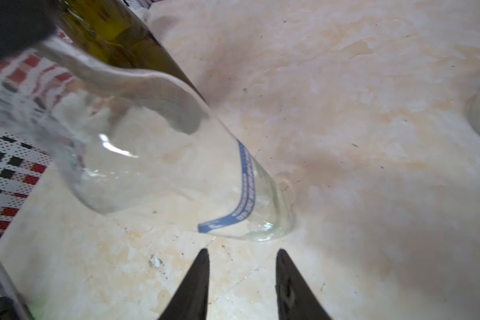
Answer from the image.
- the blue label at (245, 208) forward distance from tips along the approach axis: 3 cm
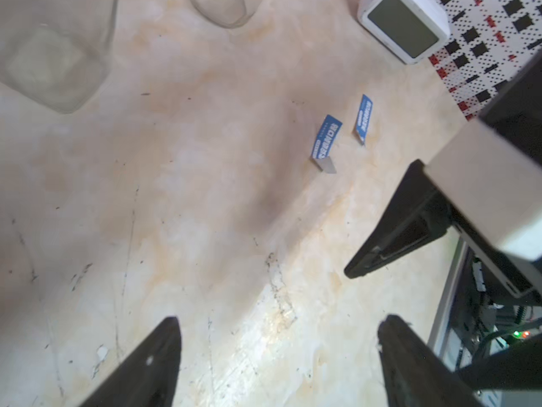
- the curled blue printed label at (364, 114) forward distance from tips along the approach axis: 31 cm
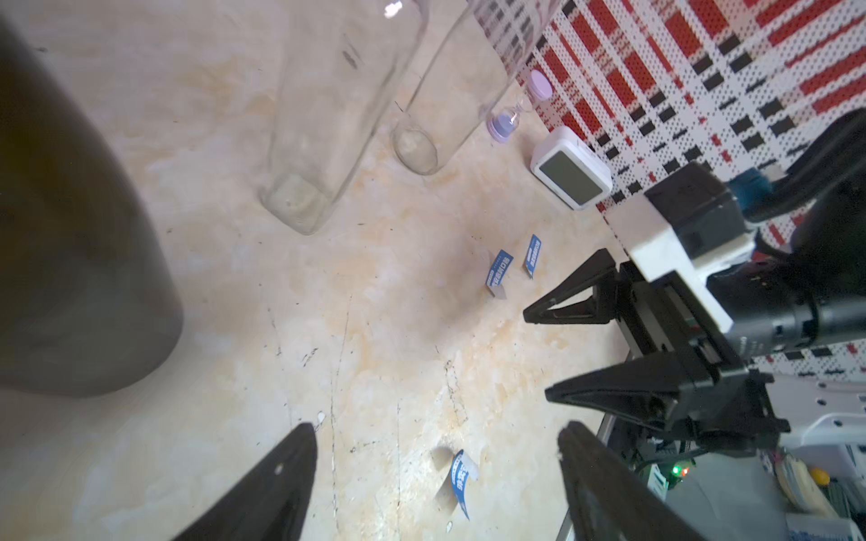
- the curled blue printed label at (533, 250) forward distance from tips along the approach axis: 36 cm
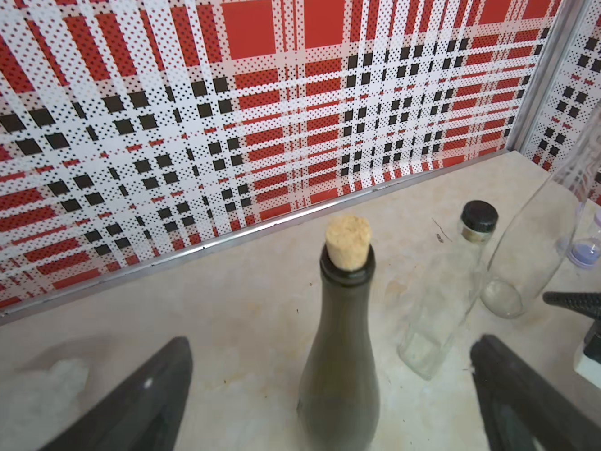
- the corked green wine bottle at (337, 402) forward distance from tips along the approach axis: 6 cm
